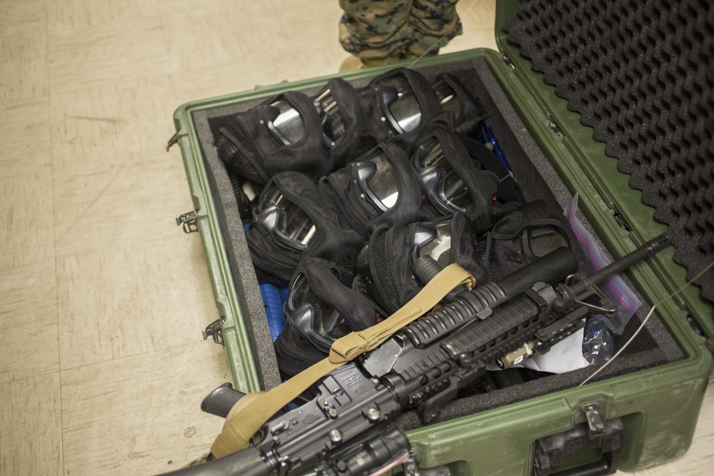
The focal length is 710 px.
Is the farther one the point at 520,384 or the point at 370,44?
the point at 370,44

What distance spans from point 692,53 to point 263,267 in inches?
40.3

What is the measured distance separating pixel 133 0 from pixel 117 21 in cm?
15

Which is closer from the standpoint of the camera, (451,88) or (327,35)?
(451,88)

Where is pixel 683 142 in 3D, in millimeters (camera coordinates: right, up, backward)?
(636, 186, -1391)

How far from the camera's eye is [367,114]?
187 cm

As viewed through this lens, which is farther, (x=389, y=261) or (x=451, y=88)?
(x=451, y=88)

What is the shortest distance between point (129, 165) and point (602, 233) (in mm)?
1584

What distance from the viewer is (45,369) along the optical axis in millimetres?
1941

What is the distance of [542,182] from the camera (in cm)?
174

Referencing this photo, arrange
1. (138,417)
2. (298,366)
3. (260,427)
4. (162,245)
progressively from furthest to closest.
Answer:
(162,245) > (138,417) > (298,366) > (260,427)

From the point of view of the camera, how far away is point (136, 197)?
2.34m

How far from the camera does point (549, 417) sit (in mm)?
1296

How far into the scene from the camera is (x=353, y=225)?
5.66ft

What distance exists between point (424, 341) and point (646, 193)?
0.59 m

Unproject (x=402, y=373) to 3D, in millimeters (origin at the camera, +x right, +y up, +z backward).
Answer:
(82, -246, -1296)

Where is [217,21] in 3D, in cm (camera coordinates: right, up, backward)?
(-57, 88, -292)

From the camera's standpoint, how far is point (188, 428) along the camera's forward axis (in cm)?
183

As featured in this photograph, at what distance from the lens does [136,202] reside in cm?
232

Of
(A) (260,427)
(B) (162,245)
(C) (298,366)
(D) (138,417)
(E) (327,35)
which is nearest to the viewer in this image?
(A) (260,427)

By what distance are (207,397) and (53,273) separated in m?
1.05

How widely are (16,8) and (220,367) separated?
6.53 feet

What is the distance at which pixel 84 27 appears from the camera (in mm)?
2922
